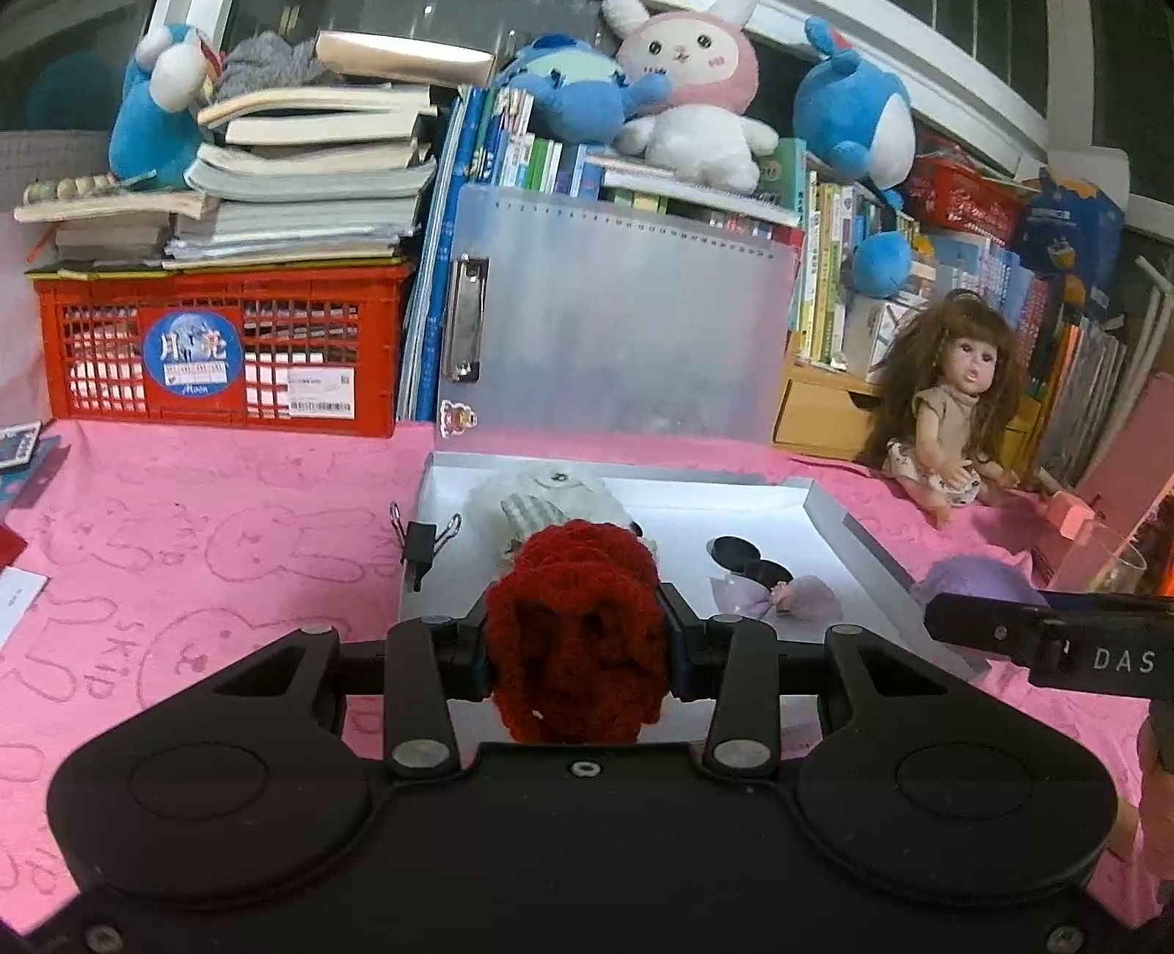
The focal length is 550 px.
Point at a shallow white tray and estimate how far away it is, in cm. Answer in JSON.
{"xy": [829, 507], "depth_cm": 39.2}
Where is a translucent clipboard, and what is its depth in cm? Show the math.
Location: (616, 316)
Edges: (604, 432), (629, 209)
Size in the image = √((629 − 604)² + (432 − 209)²) = 224 px
True size ≈ 19.7 cm
Depth = focal length × true size ÷ size in the image = 550 × 19.7 ÷ 224 = 48.4 cm
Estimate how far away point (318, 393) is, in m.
0.410
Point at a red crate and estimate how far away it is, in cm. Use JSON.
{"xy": [219, 346], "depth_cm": 37.5}
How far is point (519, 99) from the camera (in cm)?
36.5
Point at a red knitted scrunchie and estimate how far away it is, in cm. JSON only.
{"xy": [575, 624], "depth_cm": 11.1}
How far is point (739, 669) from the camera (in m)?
0.081
